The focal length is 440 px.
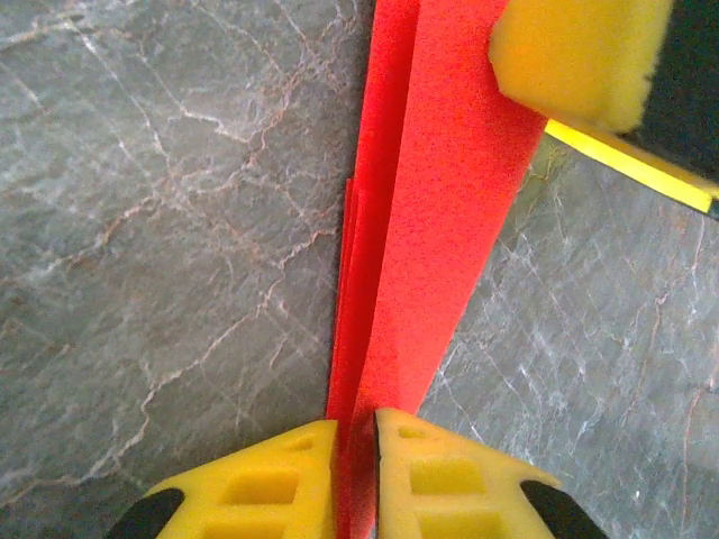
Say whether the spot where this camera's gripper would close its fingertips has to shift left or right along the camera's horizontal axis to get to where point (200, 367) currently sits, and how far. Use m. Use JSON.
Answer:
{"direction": "left", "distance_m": 0.029}

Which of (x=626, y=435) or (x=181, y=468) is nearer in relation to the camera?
(x=181, y=468)

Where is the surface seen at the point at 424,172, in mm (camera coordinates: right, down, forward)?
(15, -21, 96)

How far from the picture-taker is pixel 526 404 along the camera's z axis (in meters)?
0.137

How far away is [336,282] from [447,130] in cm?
4.1

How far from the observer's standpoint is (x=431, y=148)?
0.096 metres

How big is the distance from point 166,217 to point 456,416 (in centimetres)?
8.8

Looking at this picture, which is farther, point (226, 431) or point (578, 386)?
point (578, 386)

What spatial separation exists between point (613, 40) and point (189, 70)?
0.227ft

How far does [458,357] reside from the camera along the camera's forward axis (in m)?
0.119

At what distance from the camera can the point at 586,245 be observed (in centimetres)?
16.1

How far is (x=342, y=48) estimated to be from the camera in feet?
0.323

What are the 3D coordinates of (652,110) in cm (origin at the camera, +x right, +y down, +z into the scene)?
(4.2, -2.3, 6.2)

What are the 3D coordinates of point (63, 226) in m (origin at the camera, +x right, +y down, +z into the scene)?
(-0.045, -0.007, 0.068)

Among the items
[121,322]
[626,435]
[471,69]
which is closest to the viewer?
[121,322]

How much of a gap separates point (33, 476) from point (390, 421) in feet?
0.189

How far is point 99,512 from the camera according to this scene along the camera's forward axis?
70mm

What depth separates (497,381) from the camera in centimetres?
12.9

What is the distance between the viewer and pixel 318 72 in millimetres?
95

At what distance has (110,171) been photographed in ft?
0.235

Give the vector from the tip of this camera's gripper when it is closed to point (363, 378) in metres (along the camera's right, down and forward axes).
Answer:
(0.001, -0.011, 0.003)

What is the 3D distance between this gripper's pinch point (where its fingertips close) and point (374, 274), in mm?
34

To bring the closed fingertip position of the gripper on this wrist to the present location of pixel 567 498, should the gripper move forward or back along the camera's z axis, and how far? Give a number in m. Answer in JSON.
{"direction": "back", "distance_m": 0.034}

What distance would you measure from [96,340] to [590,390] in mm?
160

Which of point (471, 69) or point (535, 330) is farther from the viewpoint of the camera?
point (535, 330)

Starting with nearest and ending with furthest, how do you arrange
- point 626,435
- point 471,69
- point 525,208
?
point 471,69, point 525,208, point 626,435
